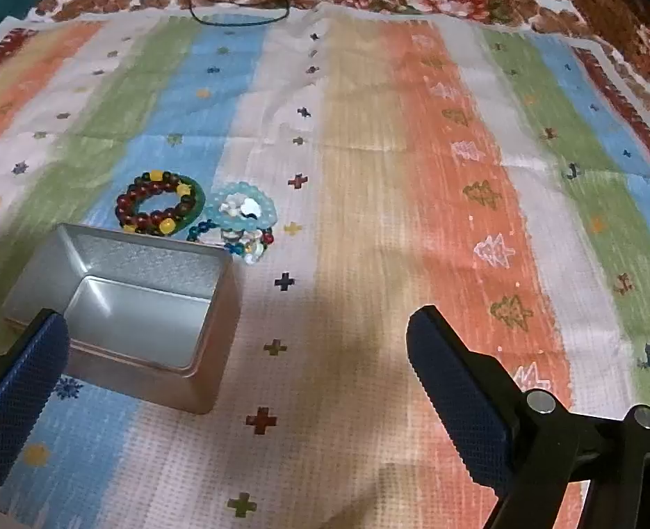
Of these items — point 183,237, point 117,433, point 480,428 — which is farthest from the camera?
point 183,237

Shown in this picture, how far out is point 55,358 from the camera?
0.301 feet

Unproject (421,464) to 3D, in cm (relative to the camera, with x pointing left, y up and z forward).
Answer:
(-6.6, -12.9, 25.1)

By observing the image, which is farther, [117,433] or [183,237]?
[183,237]

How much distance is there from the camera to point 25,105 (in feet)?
1.572

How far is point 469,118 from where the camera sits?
19.43 inches

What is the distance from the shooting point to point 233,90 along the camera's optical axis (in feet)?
1.665

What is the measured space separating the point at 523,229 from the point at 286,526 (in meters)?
0.325

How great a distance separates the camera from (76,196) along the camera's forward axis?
37.8 centimetres

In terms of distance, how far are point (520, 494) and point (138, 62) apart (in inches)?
26.54

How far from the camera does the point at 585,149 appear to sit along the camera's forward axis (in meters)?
0.479

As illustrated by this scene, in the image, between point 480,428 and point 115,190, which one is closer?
point 480,428

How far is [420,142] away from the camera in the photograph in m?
0.453

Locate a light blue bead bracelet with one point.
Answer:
(246,208)

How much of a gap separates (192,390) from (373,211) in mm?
229

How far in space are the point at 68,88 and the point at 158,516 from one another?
582mm

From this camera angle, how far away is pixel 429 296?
33.4 centimetres

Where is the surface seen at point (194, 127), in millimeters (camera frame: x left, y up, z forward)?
(146, 154, 450)
